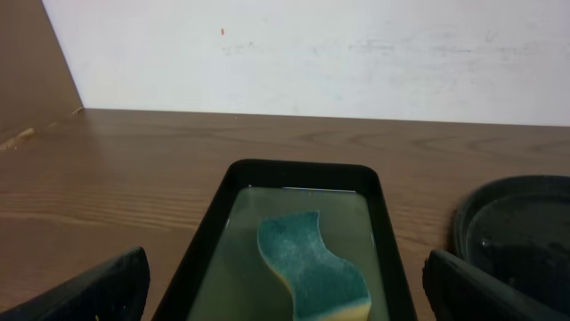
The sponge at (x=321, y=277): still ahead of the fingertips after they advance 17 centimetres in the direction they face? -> No
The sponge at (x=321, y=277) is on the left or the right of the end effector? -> right
